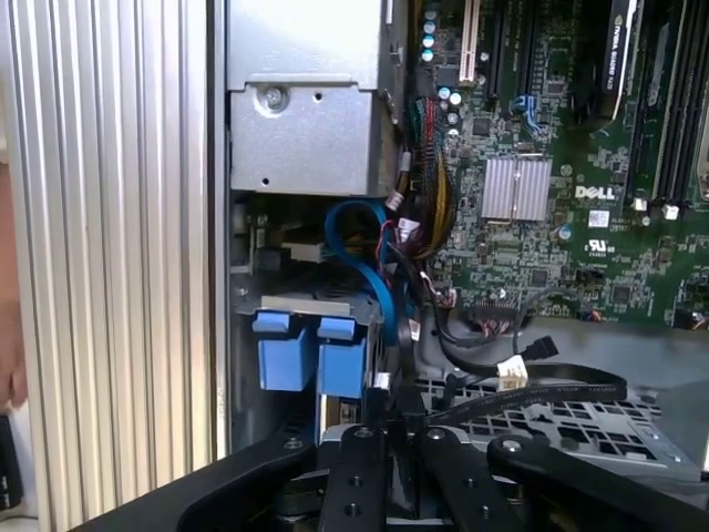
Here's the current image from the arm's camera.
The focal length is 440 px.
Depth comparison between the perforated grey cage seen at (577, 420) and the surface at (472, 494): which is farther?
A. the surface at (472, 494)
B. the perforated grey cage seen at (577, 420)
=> B. the perforated grey cage seen at (577, 420)
